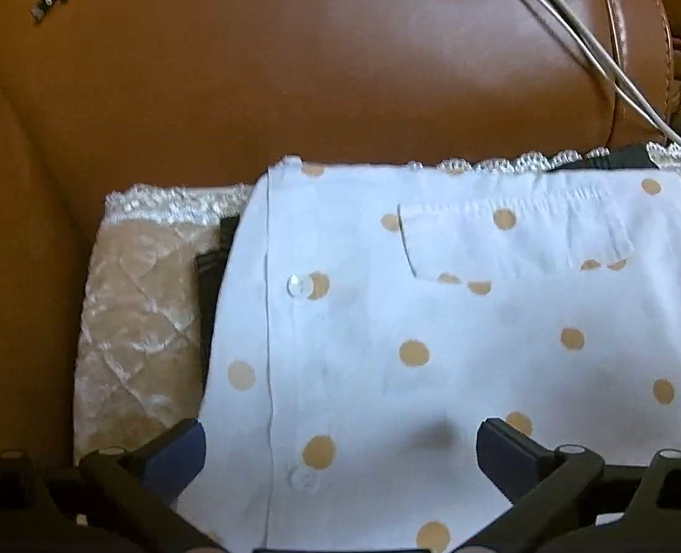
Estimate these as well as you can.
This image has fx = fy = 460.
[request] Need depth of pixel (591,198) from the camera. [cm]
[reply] Approximately 23.6 centimetres.
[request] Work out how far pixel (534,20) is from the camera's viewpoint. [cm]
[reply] 26.5 centimetres or so.
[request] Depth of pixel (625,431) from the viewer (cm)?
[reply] The camera is 16.6 centimetres from pixel (625,431).
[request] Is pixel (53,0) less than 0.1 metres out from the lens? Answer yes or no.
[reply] No.
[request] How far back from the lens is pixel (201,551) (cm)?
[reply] Close to 5.8 centimetres.
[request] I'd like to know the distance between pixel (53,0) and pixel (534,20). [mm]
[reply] Estimated: 341 millimetres.
